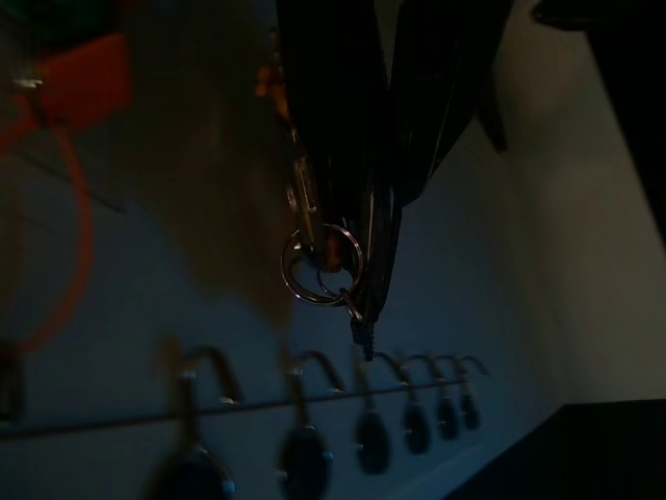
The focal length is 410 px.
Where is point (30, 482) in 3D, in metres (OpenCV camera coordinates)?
(-0.054, 0.039, 0.073)

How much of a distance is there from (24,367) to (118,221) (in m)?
0.037

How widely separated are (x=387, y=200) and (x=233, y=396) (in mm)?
68

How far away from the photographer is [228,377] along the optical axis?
0.369ft

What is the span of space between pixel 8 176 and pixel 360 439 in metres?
0.135

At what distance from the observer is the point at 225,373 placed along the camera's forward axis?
11.2 centimetres

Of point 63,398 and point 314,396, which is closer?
point 63,398

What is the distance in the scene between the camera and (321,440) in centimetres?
13.7

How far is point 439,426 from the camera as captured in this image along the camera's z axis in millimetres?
217

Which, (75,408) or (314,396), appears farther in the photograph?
(314,396)

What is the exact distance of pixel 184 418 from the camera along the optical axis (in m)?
0.099

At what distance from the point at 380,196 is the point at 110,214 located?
0.209 ft

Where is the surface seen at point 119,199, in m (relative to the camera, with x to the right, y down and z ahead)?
(-0.052, -0.015, 0.100)

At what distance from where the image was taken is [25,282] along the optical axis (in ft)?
0.260

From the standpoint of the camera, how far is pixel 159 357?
9.8 centimetres

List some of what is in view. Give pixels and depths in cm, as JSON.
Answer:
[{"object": "keys", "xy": [324, 266], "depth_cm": 9.2}]

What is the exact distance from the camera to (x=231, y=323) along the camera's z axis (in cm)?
11.8

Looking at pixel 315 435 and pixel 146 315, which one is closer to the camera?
pixel 146 315
